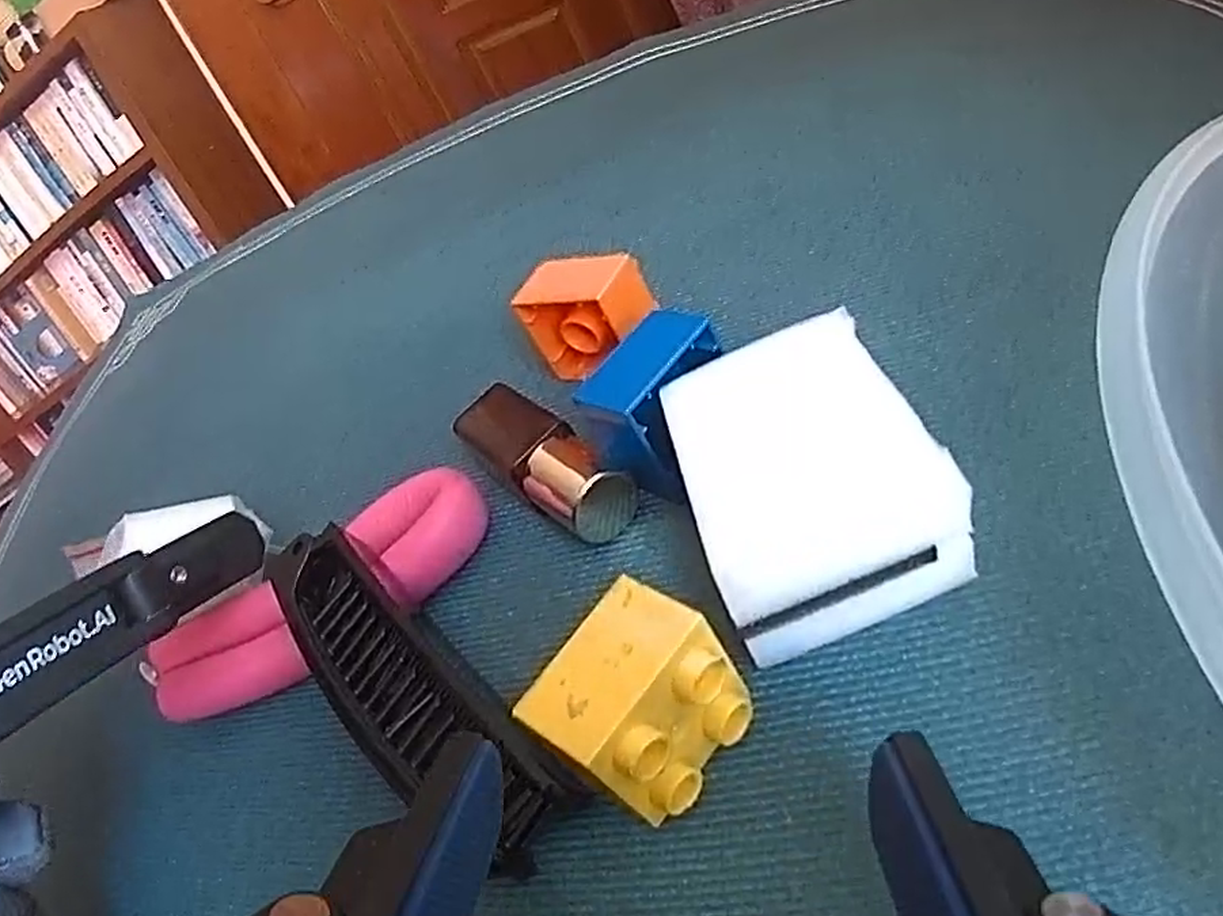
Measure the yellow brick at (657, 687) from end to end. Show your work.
Real size ≈ 3.2 cm
Edges: (585, 778), (708, 625)
Size in pixels = √((708 − 585)² + (778 − 625)²) = 196 px
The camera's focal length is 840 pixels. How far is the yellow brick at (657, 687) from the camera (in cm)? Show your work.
Depth = focal length × real size ÷ size in pixels = 840 × 3.2 ÷ 196 = 13.7 cm
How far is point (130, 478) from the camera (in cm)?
34.2
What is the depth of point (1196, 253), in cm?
14.3
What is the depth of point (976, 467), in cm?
16.8
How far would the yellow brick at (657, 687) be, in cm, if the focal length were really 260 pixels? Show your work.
Depth = focal length × real size ÷ size in pixels = 260 × 3.2 ÷ 196 = 4.2 cm
